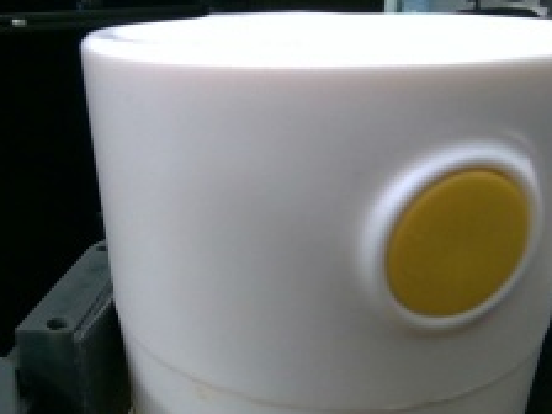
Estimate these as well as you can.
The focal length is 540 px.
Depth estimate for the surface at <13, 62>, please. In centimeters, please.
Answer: ~106.1 cm
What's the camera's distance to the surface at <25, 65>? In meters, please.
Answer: ~1.078 m
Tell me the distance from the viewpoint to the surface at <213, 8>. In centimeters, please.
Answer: ~139.1 cm
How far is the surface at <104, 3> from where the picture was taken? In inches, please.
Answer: ~49.3 in
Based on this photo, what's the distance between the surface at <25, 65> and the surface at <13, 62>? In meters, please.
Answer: ~0.024 m
